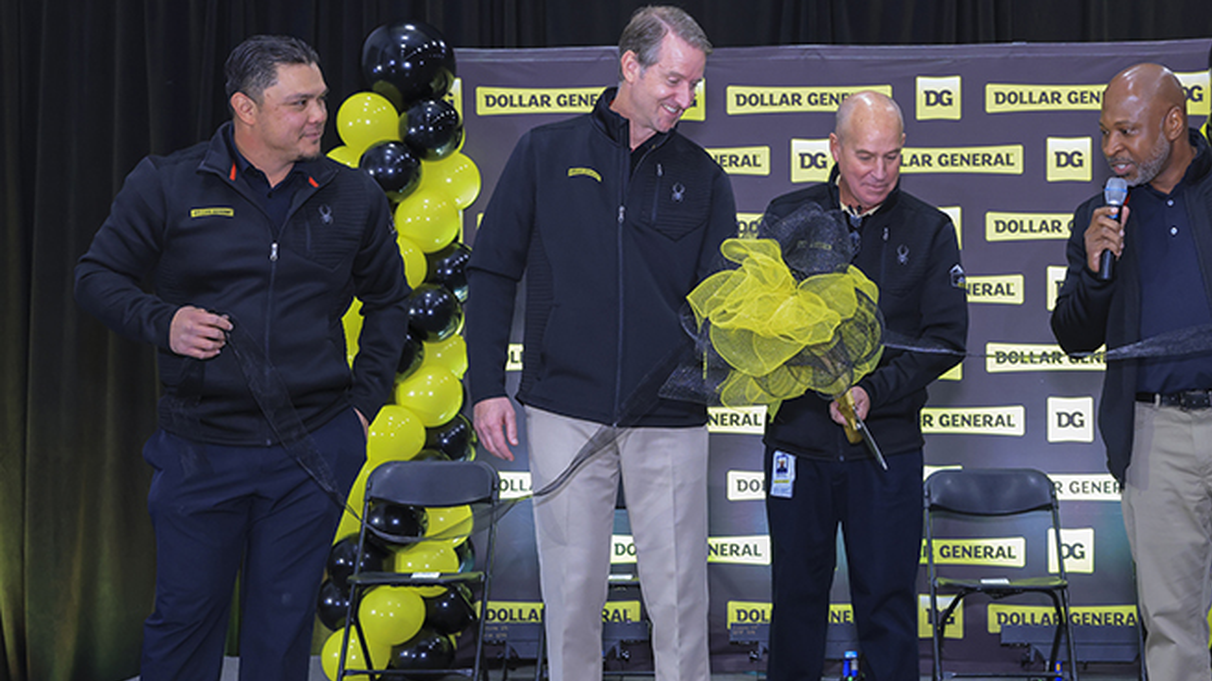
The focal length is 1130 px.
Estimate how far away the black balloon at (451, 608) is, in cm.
472.7
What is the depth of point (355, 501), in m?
4.684
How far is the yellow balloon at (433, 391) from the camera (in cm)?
473.4
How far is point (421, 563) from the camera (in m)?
4.707
